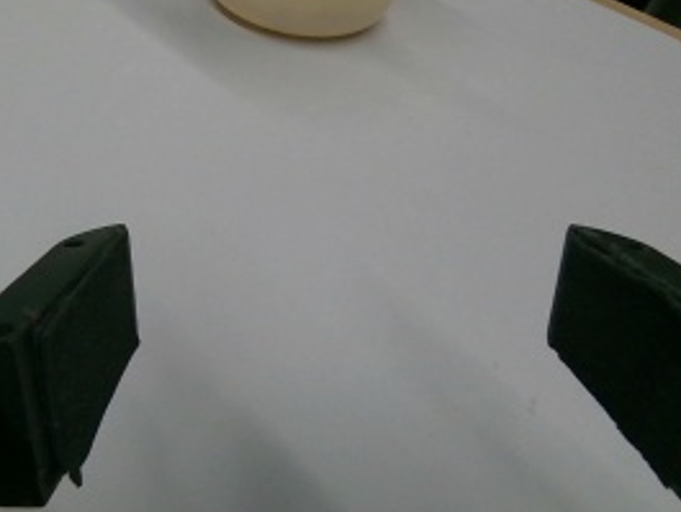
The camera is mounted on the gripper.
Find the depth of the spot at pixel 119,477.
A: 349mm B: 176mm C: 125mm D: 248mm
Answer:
C
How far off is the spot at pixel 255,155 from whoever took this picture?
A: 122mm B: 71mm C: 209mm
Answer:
C
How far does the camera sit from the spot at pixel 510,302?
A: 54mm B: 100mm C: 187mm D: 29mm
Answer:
C
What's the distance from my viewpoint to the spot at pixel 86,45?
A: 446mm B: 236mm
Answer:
B
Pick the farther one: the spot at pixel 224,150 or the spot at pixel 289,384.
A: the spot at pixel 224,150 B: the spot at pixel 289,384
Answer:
A
